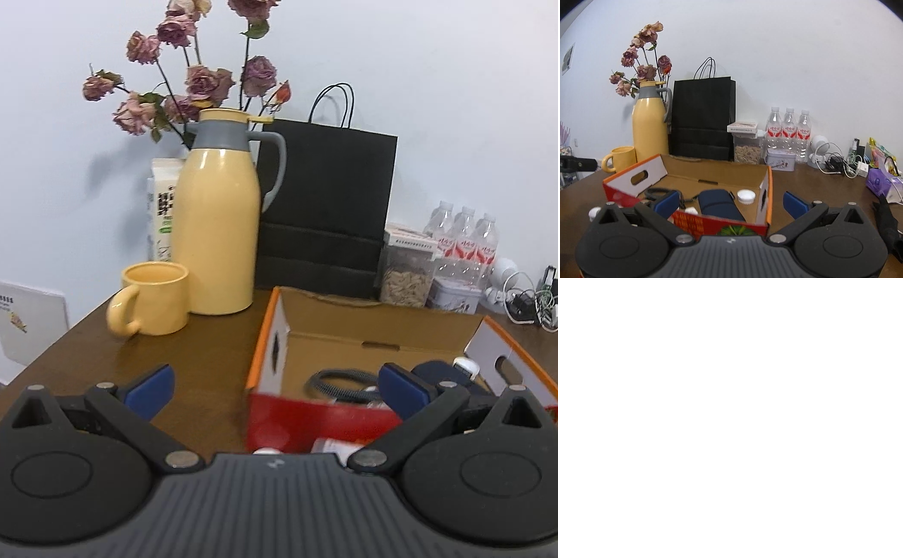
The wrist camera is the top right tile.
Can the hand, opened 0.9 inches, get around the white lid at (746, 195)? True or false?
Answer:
False
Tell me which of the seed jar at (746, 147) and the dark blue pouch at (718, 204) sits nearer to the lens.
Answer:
The dark blue pouch
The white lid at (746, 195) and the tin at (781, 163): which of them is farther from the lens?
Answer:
The tin
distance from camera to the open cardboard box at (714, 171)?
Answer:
16.9 inches
